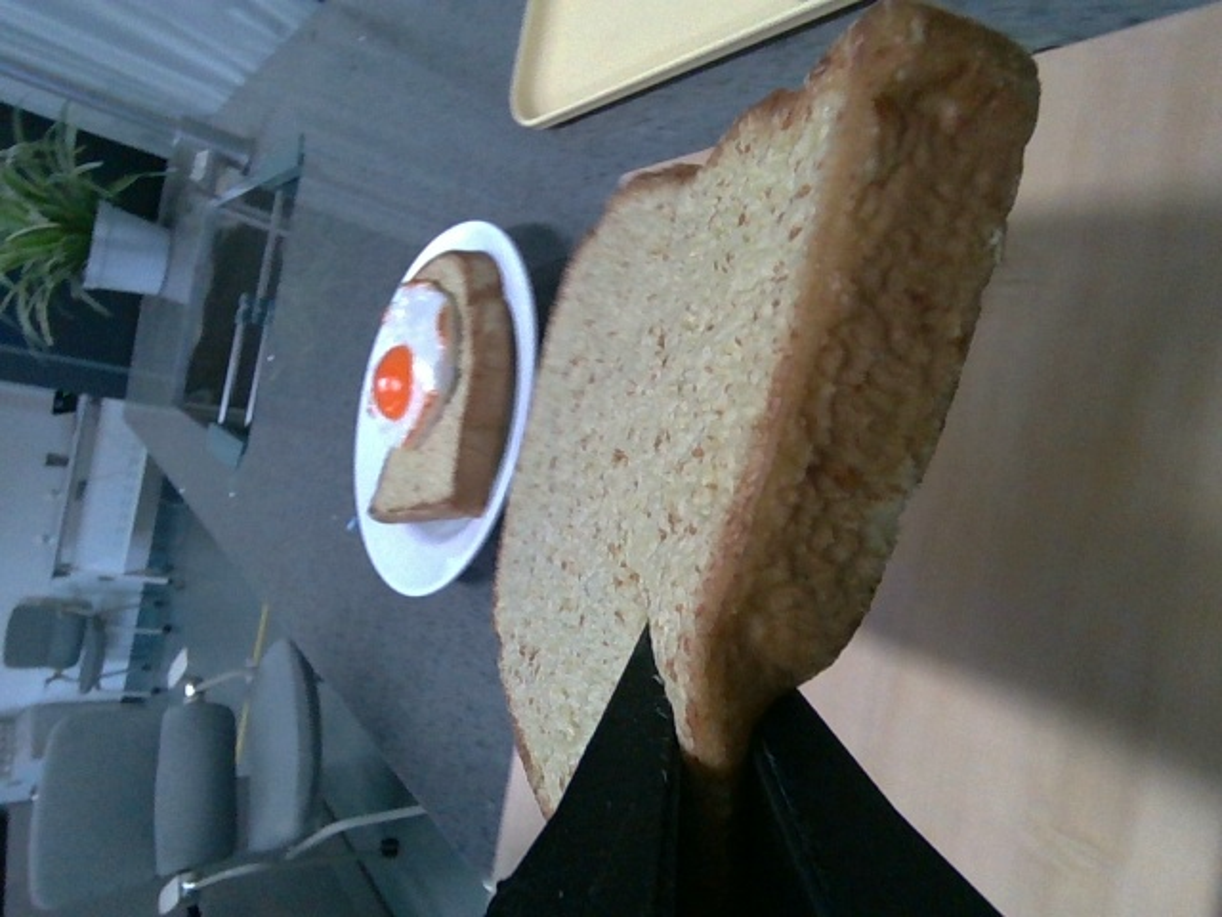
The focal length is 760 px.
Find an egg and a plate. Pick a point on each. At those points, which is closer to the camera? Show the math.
Egg: at (413, 358), depth ~ 36.4 cm
Plate: at (417, 558), depth ~ 40.8 cm
Depths: 36.4 < 40.8
Closer: egg
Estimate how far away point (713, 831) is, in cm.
7.3
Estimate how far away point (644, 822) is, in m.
0.064
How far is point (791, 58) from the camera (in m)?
0.251
